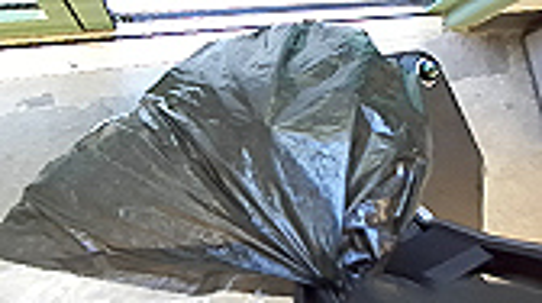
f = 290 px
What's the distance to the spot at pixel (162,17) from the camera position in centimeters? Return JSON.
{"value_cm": 76}

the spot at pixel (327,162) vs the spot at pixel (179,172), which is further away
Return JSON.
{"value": "spot at pixel (179,172)"}

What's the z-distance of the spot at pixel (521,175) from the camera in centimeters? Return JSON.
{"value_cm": 104}

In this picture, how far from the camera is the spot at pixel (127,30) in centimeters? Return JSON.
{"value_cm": 74}

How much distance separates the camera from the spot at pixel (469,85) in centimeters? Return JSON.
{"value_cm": 103}

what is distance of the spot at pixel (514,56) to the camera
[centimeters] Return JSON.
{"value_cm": 109}

